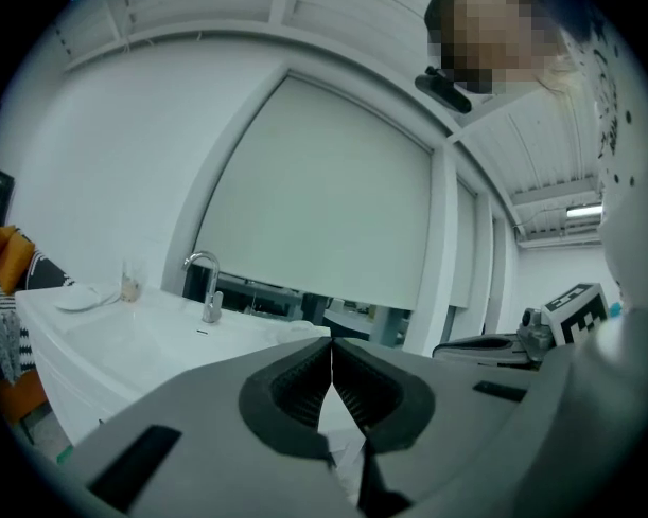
Checking: how far is the surface at (390, 210) from the surface at (405, 176) (inches)? Answer in a sentence.
Answer:
I get 15.3 in.
I want to know how far the surface at (256, 206) is from the camera. Report lengths in inches. Tell me briefly.
Answer:
Around 31.9 in.
How much further from the camera does the surface at (475, 266) appear to be than the surface at (442, 208) (inches)? Answer in a sentence.
Answer:
My estimate is 14.3 in.
How far into the scene is the surface at (378, 217), counting from the camera (inches)? Answer in a sentence.
Answer:
The depth is 41.1 in.
Give me the range from the camera to the surface at (405, 176). Report lengths in inches. Tell me briefly.
Answer:
45.2 in or so.
camera to the surface at (390, 210) distance pls
Report lengths in inches. Answer in a sentence.
Answer:
Its depth is about 42.6 in.
Depth reading at the surface at (420, 246) (inches)? Answer in a sentence.
Answer:
Its depth is about 46.2 in.
I'd like to know the distance between the surface at (442, 208) and the surface at (475, 266). Report lengths in inches. Answer in a sentence.
Answer:
That's roughly 41.6 in.
